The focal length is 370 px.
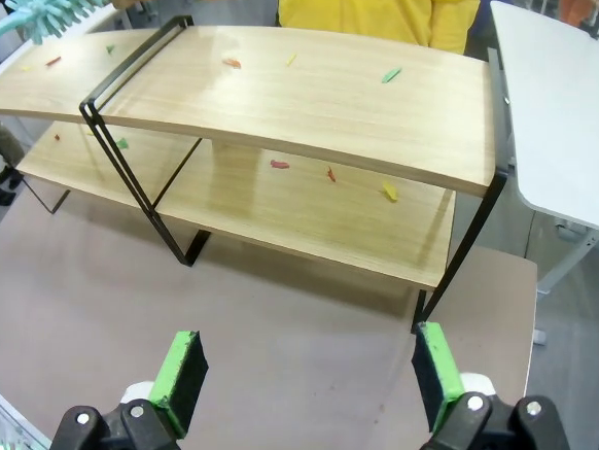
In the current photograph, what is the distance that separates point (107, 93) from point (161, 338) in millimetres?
391

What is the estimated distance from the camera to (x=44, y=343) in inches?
22.26

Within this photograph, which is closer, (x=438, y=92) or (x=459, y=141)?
(x=459, y=141)

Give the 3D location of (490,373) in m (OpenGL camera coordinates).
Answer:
(0.297, -0.229, -0.496)

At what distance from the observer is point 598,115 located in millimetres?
803

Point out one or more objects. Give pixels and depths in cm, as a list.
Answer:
- shelves [310,91]: 34.8 cm

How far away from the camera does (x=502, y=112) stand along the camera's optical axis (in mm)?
304

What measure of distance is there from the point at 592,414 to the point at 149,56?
1.682 m

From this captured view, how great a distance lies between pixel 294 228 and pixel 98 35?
1.496 feet

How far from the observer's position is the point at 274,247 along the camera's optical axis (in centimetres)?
47.2

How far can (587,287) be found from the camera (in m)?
1.265

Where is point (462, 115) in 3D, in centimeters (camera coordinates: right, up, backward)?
(15.3, 10.3, -31.8)

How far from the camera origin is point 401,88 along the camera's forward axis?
1.125 ft

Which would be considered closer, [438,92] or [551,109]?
[438,92]

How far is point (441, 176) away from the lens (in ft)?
0.930

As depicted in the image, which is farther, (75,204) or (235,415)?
(75,204)

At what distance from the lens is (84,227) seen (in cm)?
71.2

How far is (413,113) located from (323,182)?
0.213 meters
